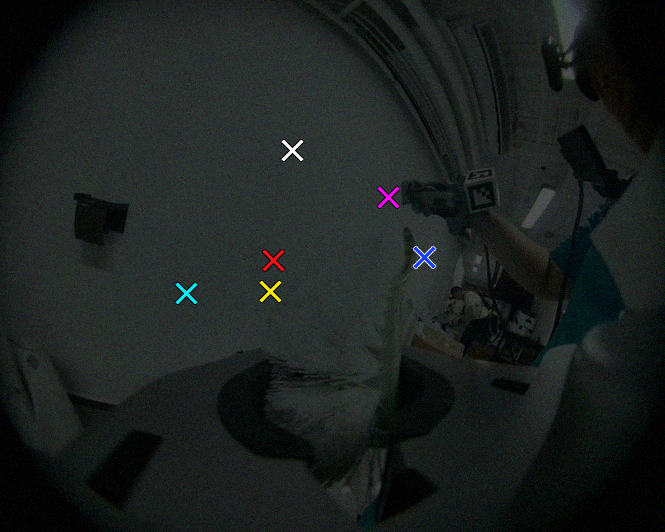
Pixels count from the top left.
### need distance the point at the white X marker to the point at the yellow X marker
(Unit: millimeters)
630 millimetres

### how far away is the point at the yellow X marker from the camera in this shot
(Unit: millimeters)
681 millimetres

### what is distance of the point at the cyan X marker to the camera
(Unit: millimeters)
454 millimetres

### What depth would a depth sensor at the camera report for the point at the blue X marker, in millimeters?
1735 millimetres

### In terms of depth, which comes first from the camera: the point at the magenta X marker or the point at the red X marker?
the point at the red X marker

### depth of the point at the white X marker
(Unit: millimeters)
568 millimetres

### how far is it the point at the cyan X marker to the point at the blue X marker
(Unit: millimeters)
2110 millimetres

